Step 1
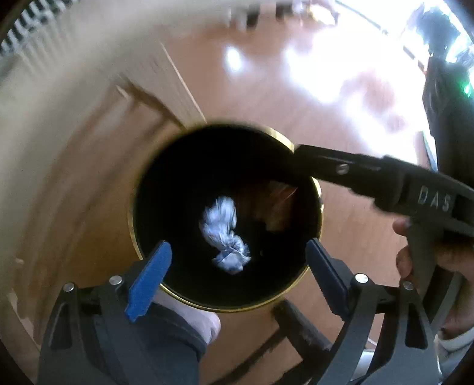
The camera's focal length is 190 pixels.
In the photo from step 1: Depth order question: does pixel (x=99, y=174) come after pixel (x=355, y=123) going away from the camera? nope
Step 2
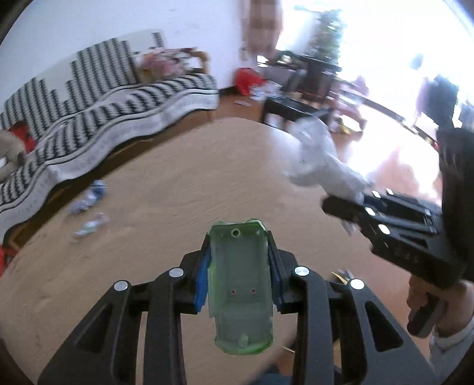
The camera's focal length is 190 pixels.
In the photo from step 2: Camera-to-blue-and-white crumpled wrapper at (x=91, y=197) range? approximately 32.8cm
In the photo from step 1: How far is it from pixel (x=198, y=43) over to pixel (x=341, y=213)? approximately 85.7cm
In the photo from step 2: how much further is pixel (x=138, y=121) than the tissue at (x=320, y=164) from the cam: approximately 64.1cm
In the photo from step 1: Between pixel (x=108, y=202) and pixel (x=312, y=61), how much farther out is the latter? approximately 27.9cm
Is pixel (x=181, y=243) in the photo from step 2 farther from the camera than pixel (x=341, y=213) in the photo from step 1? nope
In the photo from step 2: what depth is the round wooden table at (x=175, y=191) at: approximately 37.4cm
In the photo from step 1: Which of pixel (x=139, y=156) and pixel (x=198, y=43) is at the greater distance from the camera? pixel (x=198, y=43)
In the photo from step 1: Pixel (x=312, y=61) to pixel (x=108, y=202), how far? approximately 94.7cm
